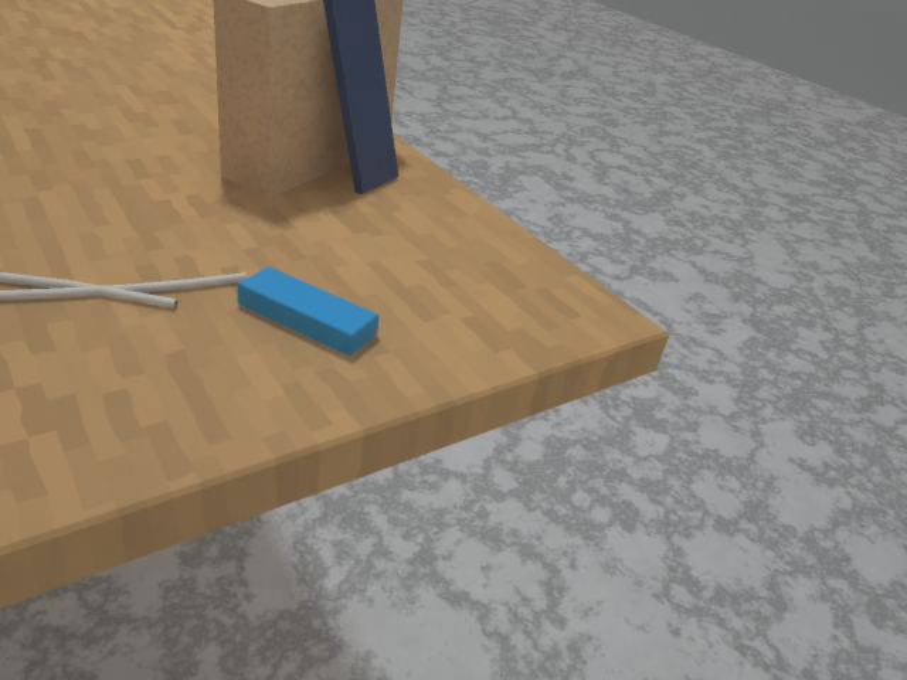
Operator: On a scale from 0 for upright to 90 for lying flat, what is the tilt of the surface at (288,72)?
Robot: 0 deg
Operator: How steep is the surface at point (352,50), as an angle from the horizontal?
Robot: 74 deg
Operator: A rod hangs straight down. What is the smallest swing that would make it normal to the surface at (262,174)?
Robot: 90 deg
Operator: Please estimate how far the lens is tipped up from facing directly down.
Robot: 55 deg
